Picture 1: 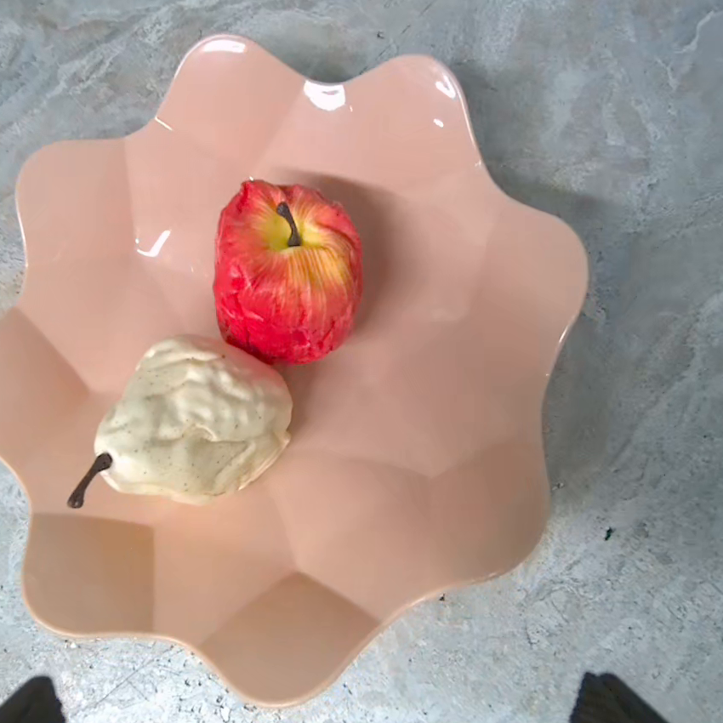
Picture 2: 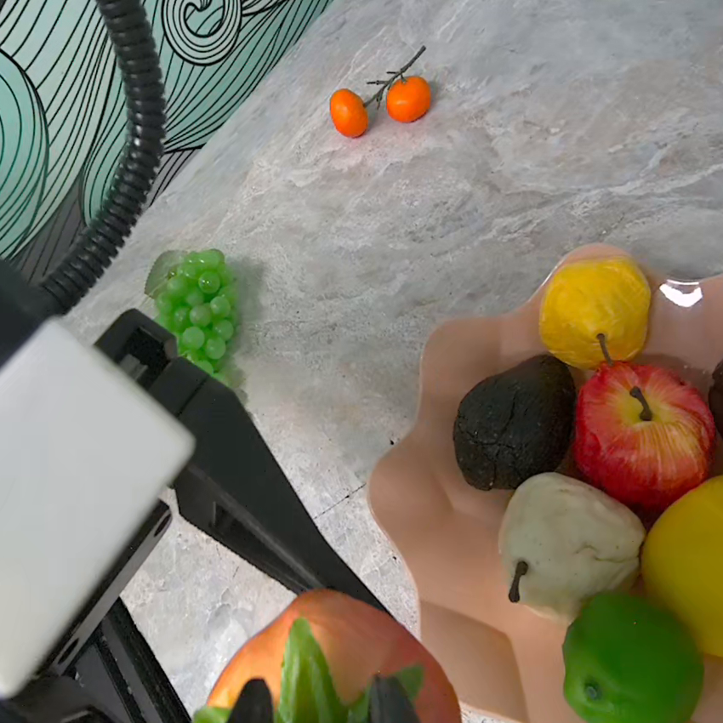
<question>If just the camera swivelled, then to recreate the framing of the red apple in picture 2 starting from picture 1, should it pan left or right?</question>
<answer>left</answer>
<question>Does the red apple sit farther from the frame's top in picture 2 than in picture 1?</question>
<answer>yes</answer>
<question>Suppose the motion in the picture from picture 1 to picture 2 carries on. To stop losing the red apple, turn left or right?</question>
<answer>right</answer>
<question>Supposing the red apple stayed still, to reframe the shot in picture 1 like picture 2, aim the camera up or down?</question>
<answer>up</answer>
